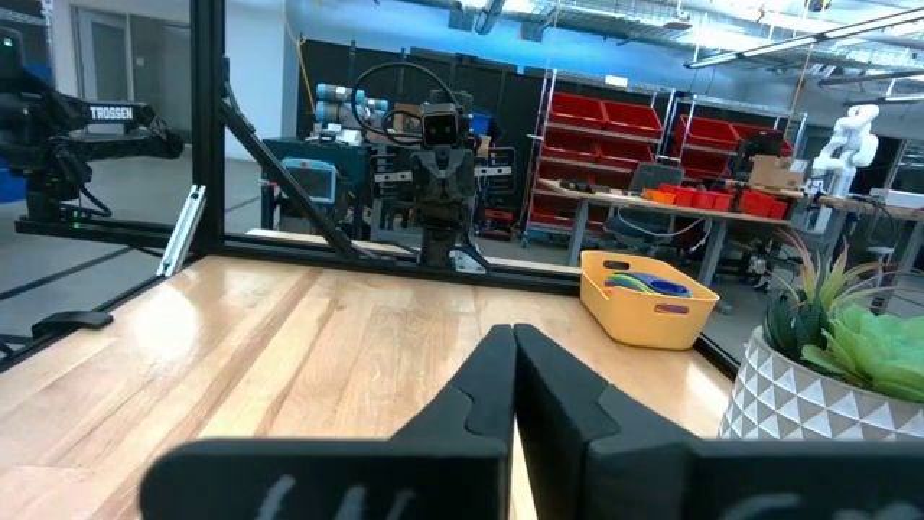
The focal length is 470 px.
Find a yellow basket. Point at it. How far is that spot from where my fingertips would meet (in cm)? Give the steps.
Where the fingertips would meet: at (508, 343), depth ≈ 10.9 cm
Yellow basket: at (646, 319), depth ≈ 59.4 cm
Forward = object depth − fingertip depth = 59.4 − 10.9 = 48.5 cm
Right of the fingertips ≈ 22.2 cm
Down from the fingertips ≈ 5.3 cm
Distance = √(forward² + right² + down²) = √(48.5² + 22.2² + 5.3²) = 53.6 cm
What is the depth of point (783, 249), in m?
3.801
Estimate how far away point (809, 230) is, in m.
3.350
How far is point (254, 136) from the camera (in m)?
0.689
